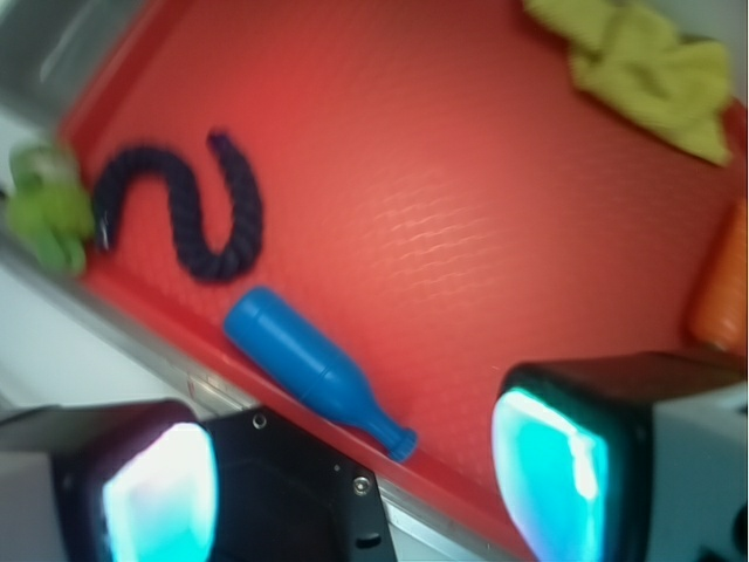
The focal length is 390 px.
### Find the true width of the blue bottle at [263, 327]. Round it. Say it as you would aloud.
three centimetres

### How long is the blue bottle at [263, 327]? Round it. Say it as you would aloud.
ten centimetres

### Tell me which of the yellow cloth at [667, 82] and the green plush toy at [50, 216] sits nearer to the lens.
the green plush toy

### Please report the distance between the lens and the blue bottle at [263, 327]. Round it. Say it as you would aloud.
seventeen centimetres

